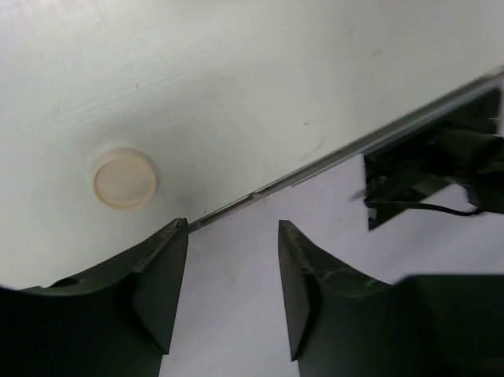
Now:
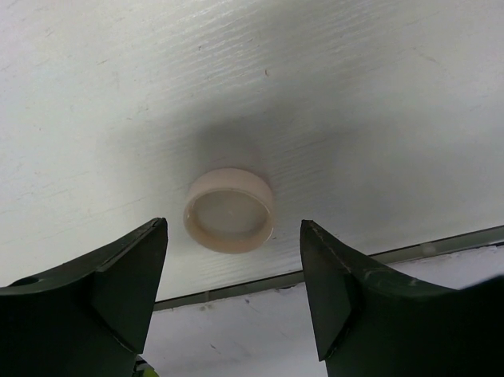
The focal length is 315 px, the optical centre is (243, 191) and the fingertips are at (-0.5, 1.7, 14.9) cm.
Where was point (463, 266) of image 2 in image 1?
[277, 202]
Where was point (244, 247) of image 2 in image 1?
[138, 202]
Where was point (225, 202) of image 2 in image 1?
[119, 171]
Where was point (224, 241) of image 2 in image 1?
[122, 202]
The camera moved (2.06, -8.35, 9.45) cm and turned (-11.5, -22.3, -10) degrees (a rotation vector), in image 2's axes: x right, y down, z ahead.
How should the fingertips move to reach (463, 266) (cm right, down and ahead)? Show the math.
Same point in image 1: (277, 202)
Lens distortion: small
Without the rotation = (277, 202) rotated by (11.5, 22.3, 10) degrees = (418, 154)
Disparity in y = 154 − 266 = -112 px
Pixels from centre = 154 − 191 = -37 px
Depth = (focal length × move down − pixels from centre × move ahead) ÷ disparity = (315 × (-8.35) − (-37) × 9.45) ÷ (-112) = (-2630.25 − (-349.65)) ÷ (-112) = -2280.6 ÷ (-112) = 20.4 cm
Right of the camera ≈ 14.5 cm
Down from the camera ≈ 5.0 cm
From the fingertips = (right, down, depth) − fingertips = (14.5, 5.0, 20.4) − (-0.5, 1.7, 14.9) = (15.0, 3.3, 5.5) cm
Between the fingers? no
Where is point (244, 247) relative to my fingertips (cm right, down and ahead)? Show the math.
Same point in image 1: (138, 202)
Lens distortion: small
Without the rotation = (138, 202) rotated by (11.5, 22.3, 10) degrees = (269, 131)
Disparity in y = 131 − 247 = -116 px
Pixels from centre = 131 − 191 = -60 px
Depth = (focal length × move down − pixels from centre × move ahead) ÷ disparity = (315 × (-8.35) − (-60) × 9.45) ÷ (-116) = (-2630.25 − (-567)) ÷ (-116) = -2063.25 ÷ (-116) = 17.8 cm
Right of the camera = (x − centre x) × depth ÷ focal length = (244 − 243) × 17.8 ÷ 315 = 0.1 cm
Down from the camera = (y − centre y) × depth ÷ focal length = (247 − 191) × 17.8 ÷ 315 = 3.2 cm
From the fingertips = (right, down, depth) − fingertips = (0.1, 3.2, 17.8) − (-0.5, 1.7, 14.9) = (0.6, 1.5, 2.9) cm
Between the fingers? no
